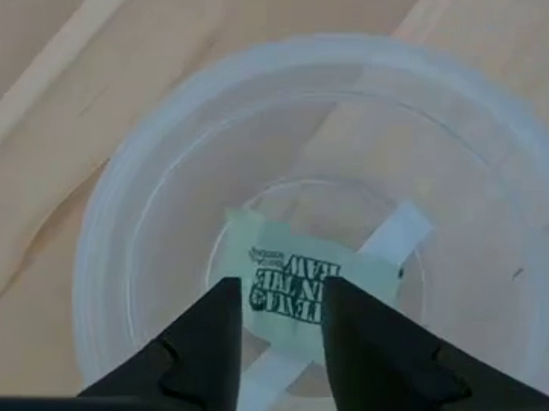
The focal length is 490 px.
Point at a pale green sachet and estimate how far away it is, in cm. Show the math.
Pixel: (283, 262)
Edges: (277, 349), (318, 240)
Span in pixels = sqrt((318 - 277)^2 + (349 - 240)^2) = 116 px
Real span ≈ 3.5 cm
Depth = focal length * real span / span in pixels = 490 * 3.5 / 116 = 14.8 cm
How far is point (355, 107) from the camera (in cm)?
15.8
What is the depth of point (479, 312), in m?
0.145
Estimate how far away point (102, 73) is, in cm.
16.8
